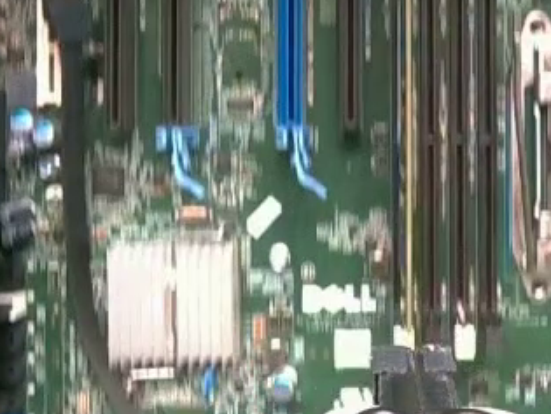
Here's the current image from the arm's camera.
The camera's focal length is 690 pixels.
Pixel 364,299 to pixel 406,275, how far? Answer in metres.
roughly 0.018 metres
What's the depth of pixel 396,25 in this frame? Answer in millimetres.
I'd say 238 millimetres.
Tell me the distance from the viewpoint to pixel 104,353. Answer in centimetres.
Close to 26.0 centimetres.
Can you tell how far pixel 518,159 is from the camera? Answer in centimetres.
23.4 centimetres or so.
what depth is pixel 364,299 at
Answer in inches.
It's roughly 9.8 inches from the lens.
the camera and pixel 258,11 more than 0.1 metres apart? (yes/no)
Yes
